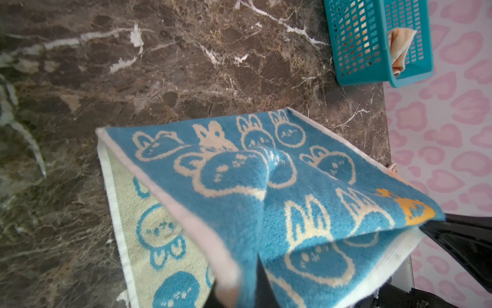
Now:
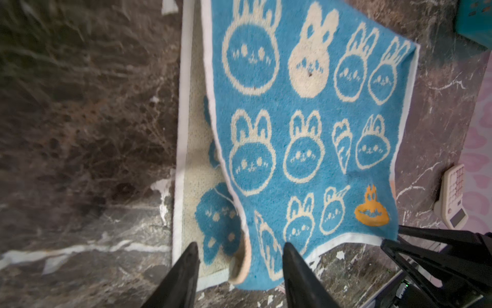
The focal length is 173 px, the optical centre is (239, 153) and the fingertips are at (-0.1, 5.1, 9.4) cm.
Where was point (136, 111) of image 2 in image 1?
[97, 254]
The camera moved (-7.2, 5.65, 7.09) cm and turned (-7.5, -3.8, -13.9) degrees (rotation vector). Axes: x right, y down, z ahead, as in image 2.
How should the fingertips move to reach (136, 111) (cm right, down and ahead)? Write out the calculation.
Same point in image 1: (97, 254)
Lens distortion: small, but non-square pixels can throw off triangulation
Depth ≈ 10.5 cm
Right of the camera ≈ -6.3 cm
Down from the camera ≈ -2.4 cm
From the fingertips = (right, down, depth) − fingertips = (-6.3, -2.4, 10.5) − (-0.1, 5.1, 9.4) = (-6.2, -7.5, 1.1) cm
If I closed now, would that point be between the fingertips? no
